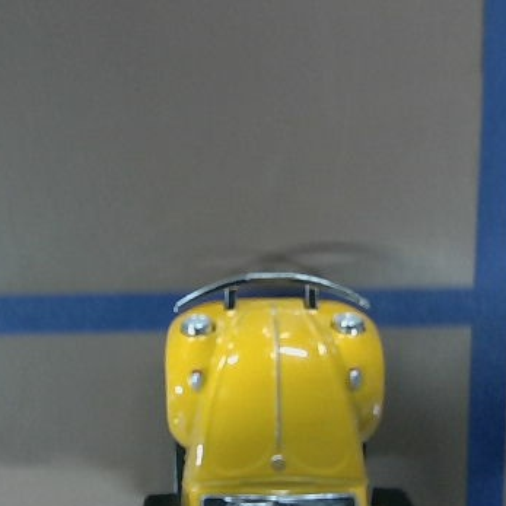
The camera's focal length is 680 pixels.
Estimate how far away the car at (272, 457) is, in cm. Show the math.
Actual span ≈ 3.9 cm
Edges: (183, 457), (362, 457)
Span in the image = 362 − 183 = 179 px
Depth = focal length × actual span / span in the image = 680 × 3.9 / 179 = 14.8 cm
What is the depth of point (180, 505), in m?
0.152
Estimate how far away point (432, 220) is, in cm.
17.1
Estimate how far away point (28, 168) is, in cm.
16.8
